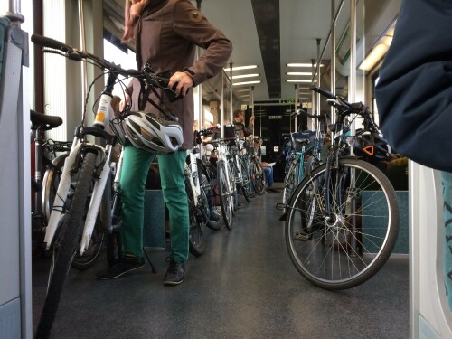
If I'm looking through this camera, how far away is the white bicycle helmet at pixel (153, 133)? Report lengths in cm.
approximately 198.7 centimetres
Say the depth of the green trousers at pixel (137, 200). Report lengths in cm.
approximately 243.6 centimetres
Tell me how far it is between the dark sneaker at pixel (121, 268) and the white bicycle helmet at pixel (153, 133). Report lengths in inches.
approximately 35.4 inches
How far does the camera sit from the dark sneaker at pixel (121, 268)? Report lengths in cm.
approximately 249.6 centimetres
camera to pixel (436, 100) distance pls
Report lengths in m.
approximately 1.075 metres
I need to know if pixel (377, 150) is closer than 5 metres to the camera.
yes
